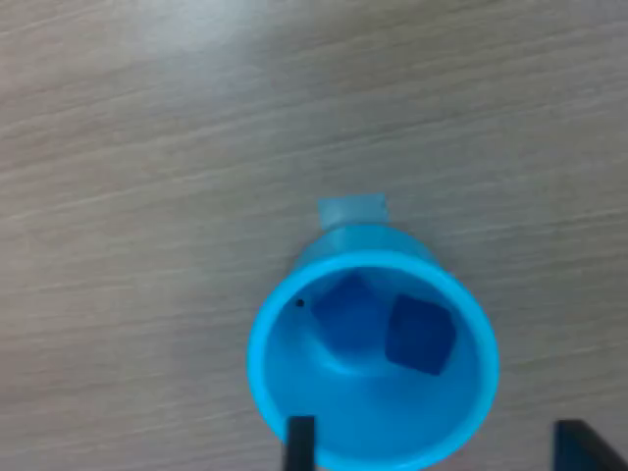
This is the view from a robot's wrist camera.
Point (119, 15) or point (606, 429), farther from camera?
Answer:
point (606, 429)
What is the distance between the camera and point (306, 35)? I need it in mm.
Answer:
273 mm
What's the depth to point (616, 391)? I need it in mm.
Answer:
317 mm
